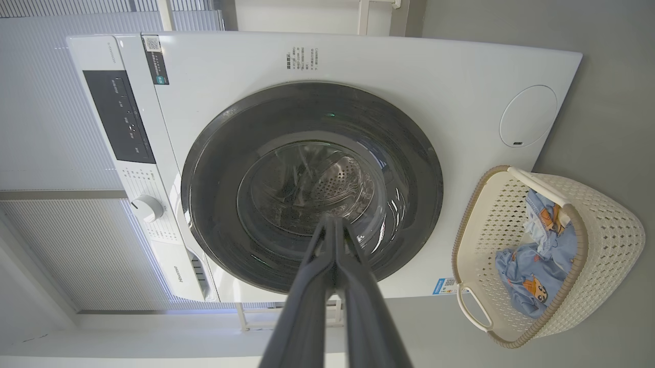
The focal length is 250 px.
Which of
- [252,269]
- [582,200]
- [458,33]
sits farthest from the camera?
[458,33]

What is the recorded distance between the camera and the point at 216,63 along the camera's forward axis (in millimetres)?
359

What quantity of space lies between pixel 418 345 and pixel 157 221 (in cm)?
109.6

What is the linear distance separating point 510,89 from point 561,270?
299 millimetres

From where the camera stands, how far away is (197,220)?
46.0 centimetres

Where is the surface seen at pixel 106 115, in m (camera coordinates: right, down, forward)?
(-0.345, -0.101, 0.389)

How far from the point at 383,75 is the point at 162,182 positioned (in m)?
0.42

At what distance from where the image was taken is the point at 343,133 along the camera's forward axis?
400 millimetres

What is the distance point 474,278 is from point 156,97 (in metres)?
0.68

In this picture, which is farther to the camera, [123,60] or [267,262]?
[267,262]

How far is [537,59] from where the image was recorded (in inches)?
15.00

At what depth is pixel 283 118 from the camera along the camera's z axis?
14.66 inches

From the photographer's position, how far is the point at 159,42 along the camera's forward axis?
13.35 inches

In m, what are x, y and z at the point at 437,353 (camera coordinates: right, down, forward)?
(0.397, 0.622, 0.894)

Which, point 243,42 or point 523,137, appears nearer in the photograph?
point 243,42

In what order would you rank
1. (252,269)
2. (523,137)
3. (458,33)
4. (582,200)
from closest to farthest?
(582,200)
(523,137)
(252,269)
(458,33)

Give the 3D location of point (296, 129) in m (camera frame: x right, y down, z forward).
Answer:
(-0.046, -0.079, 0.389)

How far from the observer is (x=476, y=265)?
0.55 m

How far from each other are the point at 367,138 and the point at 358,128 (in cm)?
2.2

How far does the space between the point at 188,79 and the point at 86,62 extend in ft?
0.47

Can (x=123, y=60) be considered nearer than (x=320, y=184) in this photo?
Yes

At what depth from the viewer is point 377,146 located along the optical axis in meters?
0.41

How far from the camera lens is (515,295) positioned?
46.4 centimetres
